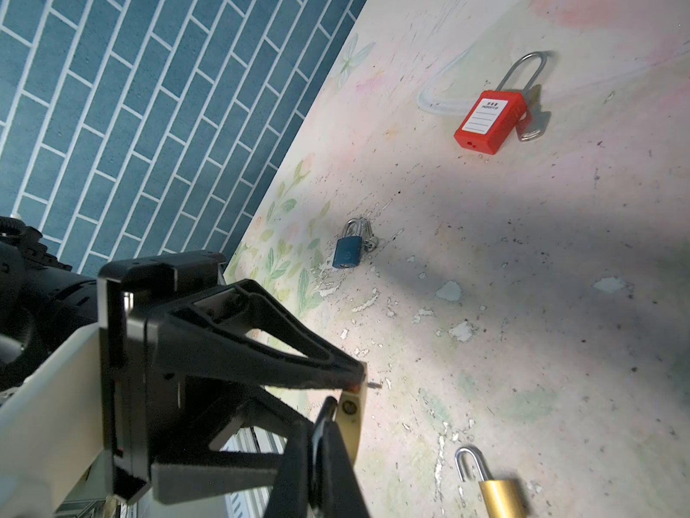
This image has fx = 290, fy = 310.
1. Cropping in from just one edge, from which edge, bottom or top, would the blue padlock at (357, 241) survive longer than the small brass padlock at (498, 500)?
Bottom.
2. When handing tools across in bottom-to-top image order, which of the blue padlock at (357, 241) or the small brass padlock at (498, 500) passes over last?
The blue padlock.
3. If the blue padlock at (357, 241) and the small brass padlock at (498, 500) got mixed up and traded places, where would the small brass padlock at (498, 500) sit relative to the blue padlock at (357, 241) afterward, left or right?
Left.
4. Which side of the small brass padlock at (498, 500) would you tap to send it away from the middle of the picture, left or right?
Left.
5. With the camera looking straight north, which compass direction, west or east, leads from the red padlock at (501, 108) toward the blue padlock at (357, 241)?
West.
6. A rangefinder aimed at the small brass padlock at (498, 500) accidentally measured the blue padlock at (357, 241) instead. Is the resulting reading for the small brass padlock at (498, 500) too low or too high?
Too high.
